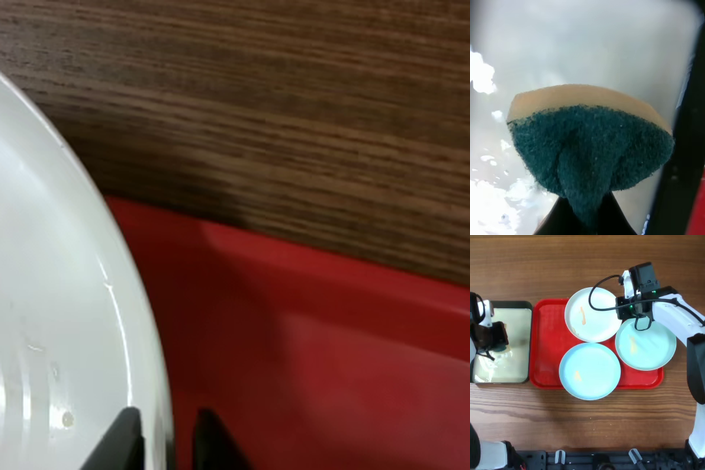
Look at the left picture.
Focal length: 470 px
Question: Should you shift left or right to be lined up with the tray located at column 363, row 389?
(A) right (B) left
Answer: A

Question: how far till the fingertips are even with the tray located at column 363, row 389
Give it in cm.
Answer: 1.3 cm

